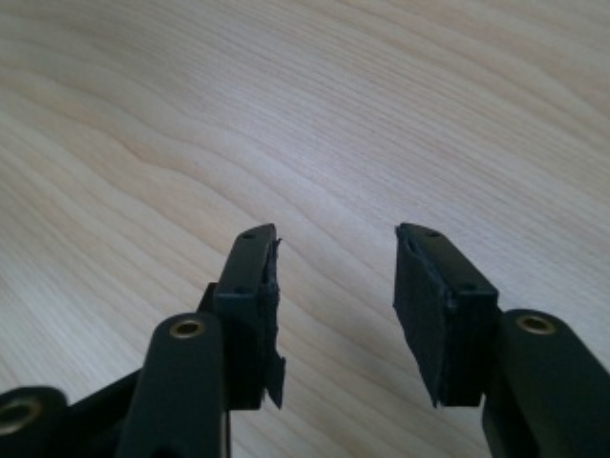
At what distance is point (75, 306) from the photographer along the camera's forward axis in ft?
0.491

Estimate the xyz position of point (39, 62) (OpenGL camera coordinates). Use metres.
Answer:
(-0.131, 0.082, -0.201)

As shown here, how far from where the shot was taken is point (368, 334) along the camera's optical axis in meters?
0.137

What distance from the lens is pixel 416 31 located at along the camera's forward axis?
0.187 metres

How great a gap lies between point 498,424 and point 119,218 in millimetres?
146

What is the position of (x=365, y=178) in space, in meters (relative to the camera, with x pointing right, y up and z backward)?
(0.023, 0.019, -0.160)

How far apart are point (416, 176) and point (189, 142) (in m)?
0.094

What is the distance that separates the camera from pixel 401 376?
0.430 feet

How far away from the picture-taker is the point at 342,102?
0.576ft

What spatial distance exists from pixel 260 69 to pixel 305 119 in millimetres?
35

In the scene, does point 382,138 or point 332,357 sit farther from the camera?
point 382,138

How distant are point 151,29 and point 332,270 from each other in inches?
6.00

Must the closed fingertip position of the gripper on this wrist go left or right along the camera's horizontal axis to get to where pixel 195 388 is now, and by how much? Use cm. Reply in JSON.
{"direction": "left", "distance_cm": 2.3}

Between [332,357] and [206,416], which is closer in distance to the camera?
[206,416]

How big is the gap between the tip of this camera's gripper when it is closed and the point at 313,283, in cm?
3.5

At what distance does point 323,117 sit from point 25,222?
12.9 cm

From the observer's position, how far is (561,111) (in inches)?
6.44

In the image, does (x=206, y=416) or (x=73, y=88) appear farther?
(x=73, y=88)

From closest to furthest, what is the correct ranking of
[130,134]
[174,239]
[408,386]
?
1. [408,386]
2. [174,239]
3. [130,134]

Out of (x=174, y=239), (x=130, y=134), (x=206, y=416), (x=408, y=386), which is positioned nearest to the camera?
(x=206, y=416)

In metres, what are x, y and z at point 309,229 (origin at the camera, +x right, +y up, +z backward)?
(0.002, 0.000, -0.154)

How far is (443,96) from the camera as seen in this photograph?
172 millimetres

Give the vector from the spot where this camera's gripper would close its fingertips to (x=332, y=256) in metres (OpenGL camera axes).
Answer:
(0.002, -0.001, -0.037)

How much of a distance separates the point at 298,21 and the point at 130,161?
101mm

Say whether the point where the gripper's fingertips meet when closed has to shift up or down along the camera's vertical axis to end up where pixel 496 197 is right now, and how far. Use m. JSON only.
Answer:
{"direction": "up", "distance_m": 0.020}

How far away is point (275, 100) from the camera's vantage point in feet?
0.587

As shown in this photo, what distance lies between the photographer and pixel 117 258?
0.156 m
